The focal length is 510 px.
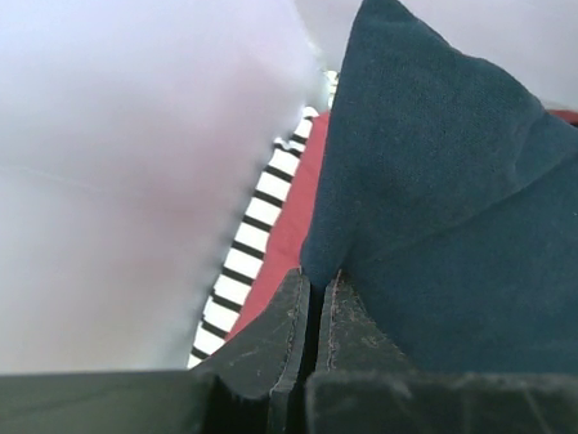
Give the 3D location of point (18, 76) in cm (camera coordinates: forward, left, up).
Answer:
(18.9, 9.5, 5.0)

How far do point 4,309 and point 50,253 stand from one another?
2.9 cm

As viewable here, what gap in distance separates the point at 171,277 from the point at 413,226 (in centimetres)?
20.9

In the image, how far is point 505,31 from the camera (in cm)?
23.2

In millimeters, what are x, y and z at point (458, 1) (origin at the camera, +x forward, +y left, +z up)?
(231, -80, 102)

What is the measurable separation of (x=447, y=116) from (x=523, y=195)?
46 millimetres

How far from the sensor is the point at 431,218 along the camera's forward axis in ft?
0.507

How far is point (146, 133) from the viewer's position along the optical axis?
25.4 centimetres

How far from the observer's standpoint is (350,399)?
0.033 m

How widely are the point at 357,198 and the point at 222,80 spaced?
6.84 inches

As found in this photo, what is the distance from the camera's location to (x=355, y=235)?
0.139 m

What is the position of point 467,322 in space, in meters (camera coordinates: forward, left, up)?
(0.159, -0.059, -0.035)

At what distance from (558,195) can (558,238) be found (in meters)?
0.017

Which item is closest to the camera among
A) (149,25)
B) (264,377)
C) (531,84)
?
(264,377)

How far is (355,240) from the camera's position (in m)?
0.140

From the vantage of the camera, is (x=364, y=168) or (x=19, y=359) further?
(x=19, y=359)

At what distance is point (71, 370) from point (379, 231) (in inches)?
8.24

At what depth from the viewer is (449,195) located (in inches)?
6.16

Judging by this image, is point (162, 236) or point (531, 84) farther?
point (162, 236)

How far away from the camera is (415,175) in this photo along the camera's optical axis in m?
0.150

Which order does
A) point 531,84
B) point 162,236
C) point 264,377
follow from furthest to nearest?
point 162,236 > point 531,84 > point 264,377

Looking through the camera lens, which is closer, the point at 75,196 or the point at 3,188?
the point at 3,188

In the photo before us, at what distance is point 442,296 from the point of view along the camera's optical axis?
156mm
